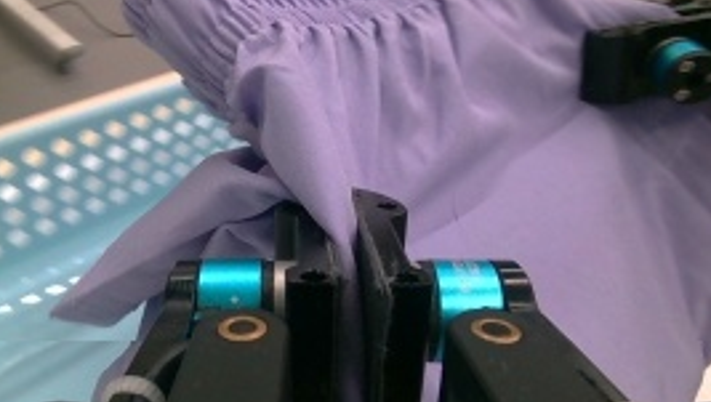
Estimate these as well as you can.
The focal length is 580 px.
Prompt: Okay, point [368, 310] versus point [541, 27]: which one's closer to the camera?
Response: Point [368, 310].

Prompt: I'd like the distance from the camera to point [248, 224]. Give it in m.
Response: 0.116 meters.

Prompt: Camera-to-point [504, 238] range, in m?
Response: 0.174 meters.

